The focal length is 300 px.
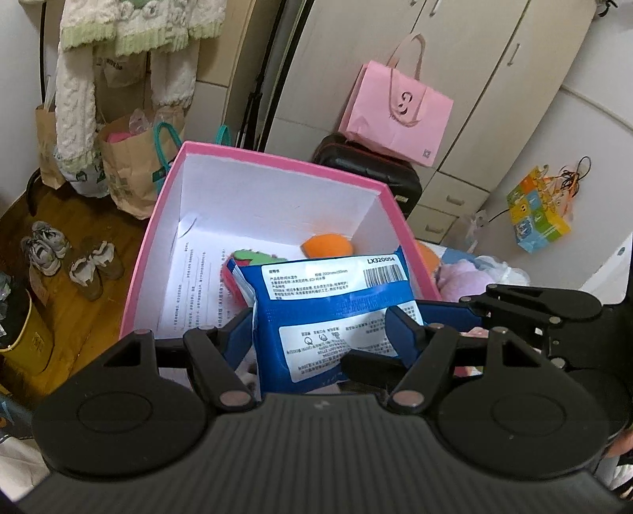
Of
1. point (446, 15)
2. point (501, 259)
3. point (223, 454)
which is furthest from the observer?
point (501, 259)

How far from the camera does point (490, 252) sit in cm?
114.7

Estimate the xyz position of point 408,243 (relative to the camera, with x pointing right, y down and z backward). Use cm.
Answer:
(7.6, 0.0, -24.8)

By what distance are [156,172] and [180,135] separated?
0.597 feet

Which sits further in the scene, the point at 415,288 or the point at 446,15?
the point at 446,15

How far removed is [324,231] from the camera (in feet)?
1.079

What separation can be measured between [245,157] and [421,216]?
1.159 m

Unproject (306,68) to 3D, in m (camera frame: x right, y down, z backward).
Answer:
(-0.041, -0.550, -0.812)

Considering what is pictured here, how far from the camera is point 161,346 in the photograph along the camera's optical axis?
0.088 meters

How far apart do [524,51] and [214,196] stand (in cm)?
116.1

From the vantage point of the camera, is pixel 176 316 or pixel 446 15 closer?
pixel 176 316

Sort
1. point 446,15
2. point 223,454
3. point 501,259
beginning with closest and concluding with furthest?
1. point 223,454
2. point 446,15
3. point 501,259

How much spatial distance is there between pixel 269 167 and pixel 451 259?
0.331 m

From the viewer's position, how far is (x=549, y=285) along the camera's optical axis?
78.7cm

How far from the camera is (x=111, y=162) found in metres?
0.721

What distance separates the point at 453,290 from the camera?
1.112ft

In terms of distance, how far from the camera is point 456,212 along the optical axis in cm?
127.5

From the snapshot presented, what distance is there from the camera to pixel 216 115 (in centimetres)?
101.4

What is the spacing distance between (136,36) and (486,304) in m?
0.786

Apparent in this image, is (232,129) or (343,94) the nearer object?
(343,94)

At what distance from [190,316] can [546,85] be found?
135.1 cm

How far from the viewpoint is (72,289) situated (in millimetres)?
755

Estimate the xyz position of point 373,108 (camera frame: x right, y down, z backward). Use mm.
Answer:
(161, -406, -807)
